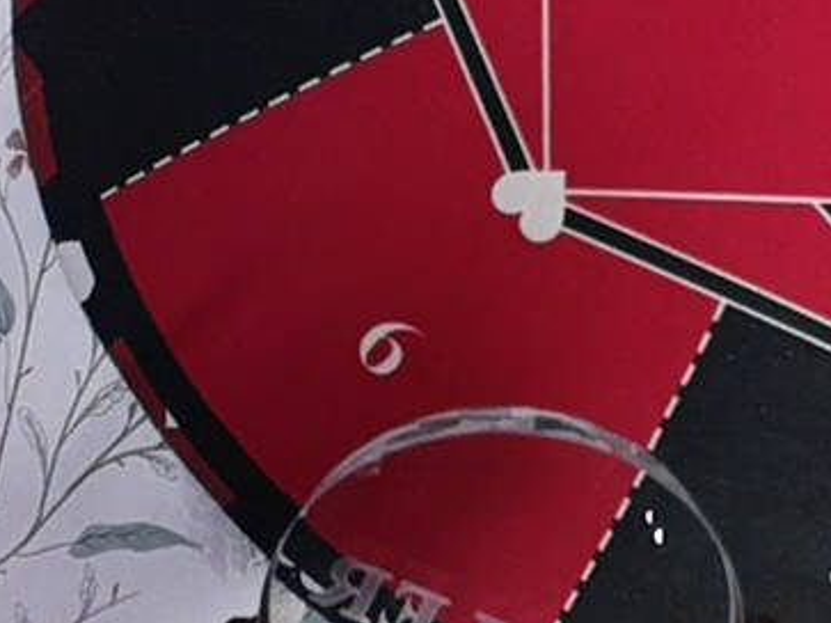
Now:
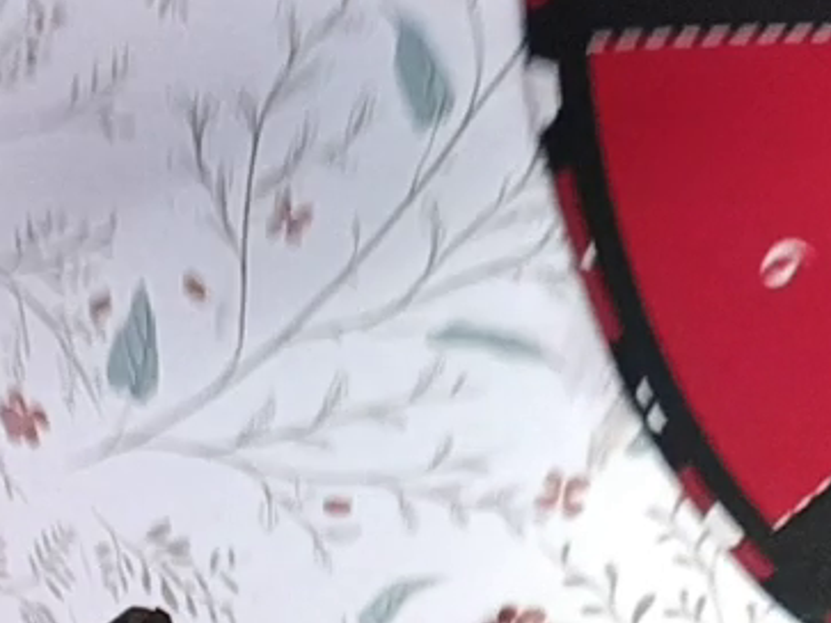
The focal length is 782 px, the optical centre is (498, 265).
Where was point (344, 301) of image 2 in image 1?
out of view
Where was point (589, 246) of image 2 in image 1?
[165, 414]
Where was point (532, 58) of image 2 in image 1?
[57, 240]
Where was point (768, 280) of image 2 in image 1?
[377, 369]
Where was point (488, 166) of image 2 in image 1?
[59, 359]
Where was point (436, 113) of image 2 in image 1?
[5, 322]
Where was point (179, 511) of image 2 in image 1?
out of view
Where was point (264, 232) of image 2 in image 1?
out of view
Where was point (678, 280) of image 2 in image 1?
[273, 410]
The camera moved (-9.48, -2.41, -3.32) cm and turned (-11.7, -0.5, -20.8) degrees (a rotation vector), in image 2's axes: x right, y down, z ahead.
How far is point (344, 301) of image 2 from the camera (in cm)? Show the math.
Same point in image 1: out of view, so can't triangulate
Depth by eye ≈ 20.0 cm
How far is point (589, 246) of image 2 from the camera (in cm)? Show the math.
Same point in image 1: (165, 414)
Lens distortion: too large to triangulate
Depth by eye ≈ 19.5 cm
